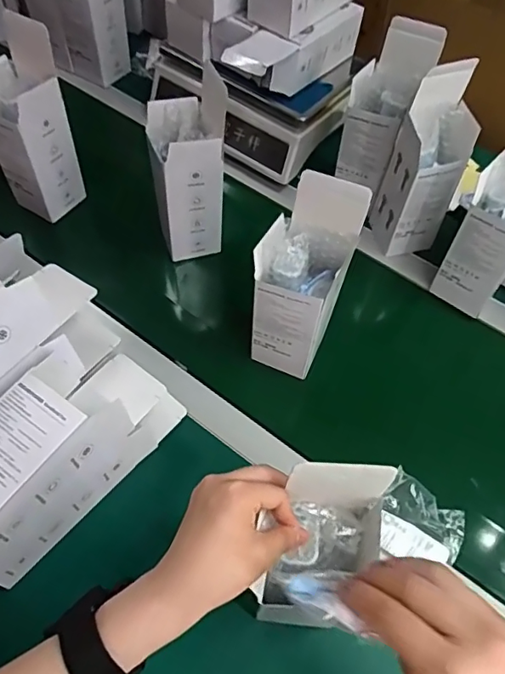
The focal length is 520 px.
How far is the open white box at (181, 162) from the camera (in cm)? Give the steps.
Edge pixels: (207, 61), (198, 258)
Physical size ~ 24.6 cm
Size in pixels = sqrt((207 - 198)**2 + (258 - 61)**2) = 197 px
Depth = focal length * physical size / size in pixels = 520 * 24.6 / 197 = 64.9 cm
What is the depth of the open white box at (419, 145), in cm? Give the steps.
Edge pixels: (466, 59), (393, 256)
Physical size ~ 26.9 cm
Size in pixels = sqrt((466 - 393)**2 + (256 - 59)**2) = 210 px
Depth = focal length * physical size / size in pixels = 520 * 26.9 / 210 = 66.6 cm
